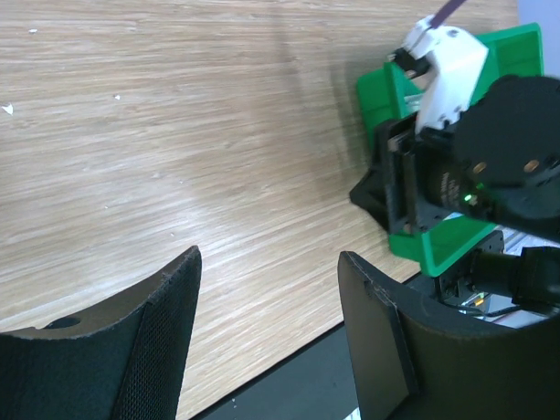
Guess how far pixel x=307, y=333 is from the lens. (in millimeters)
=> Depth: 374 mm.
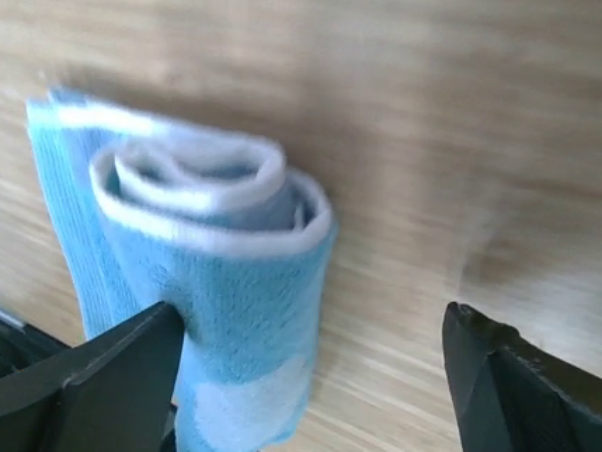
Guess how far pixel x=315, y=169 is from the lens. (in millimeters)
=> Depth: 158 mm.
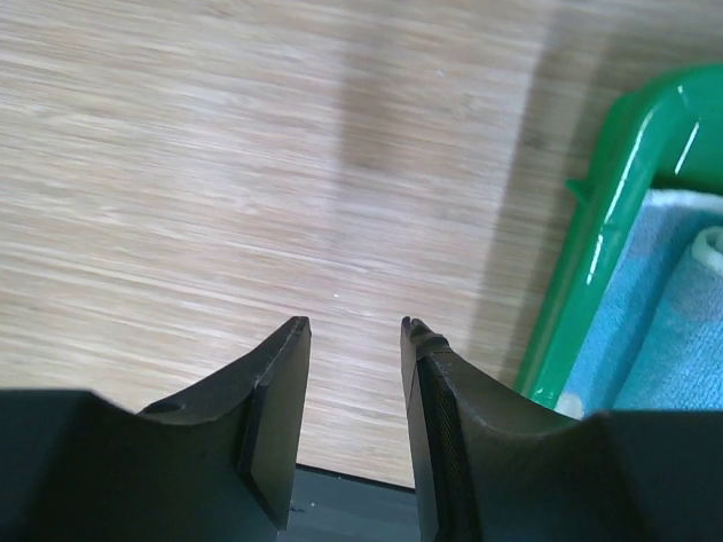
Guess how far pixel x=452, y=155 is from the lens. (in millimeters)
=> Depth: 198 mm.
